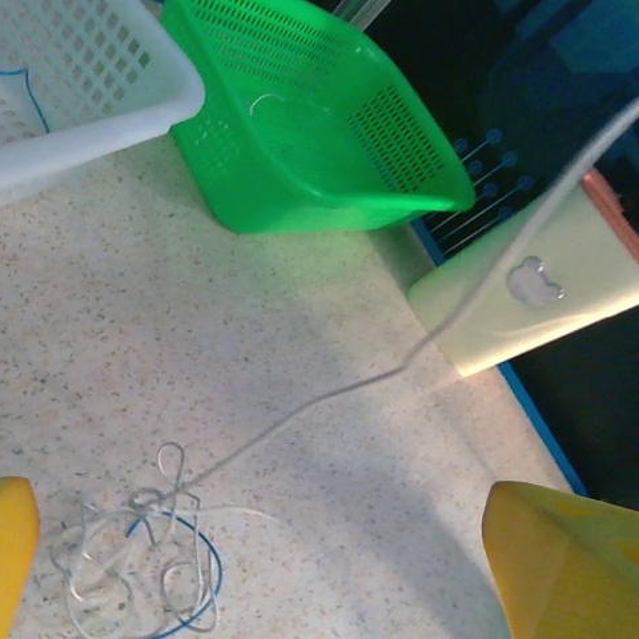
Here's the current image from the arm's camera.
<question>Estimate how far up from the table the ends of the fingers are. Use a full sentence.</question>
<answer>To bring its tips level with the table, the hand must descend 7.4 inches.</answer>
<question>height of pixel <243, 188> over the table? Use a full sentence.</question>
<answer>Measured up from the table, pixel <243, 188> is at 2.0 inches.</answer>
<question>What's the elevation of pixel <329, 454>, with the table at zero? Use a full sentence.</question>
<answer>Measured up from the table, pixel <329, 454> is at 0.0 inches.</answer>
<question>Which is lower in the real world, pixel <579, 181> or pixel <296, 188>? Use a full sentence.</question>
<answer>Of pixel <579, 181> and pixel <296, 188>, pixel <296, 188> is lower.</answer>
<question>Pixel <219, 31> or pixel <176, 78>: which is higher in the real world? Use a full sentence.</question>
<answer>Of pixel <219, 31> and pixel <176, 78>, pixel <176, 78> is higher.</answer>
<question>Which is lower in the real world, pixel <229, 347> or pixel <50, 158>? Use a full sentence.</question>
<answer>Of pixel <229, 347> and pixel <50, 158>, pixel <229, 347> is lower.</answer>
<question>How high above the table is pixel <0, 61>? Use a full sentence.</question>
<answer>Measured up from the table, pixel <0, 61> is at 0.7 inches.</answer>
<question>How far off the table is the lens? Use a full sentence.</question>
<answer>The camera is 10.4 inches above the table.</answer>
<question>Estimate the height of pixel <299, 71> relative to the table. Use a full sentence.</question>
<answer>Measured up from the table, pixel <299, 71> is at 1.4 inches.</answer>
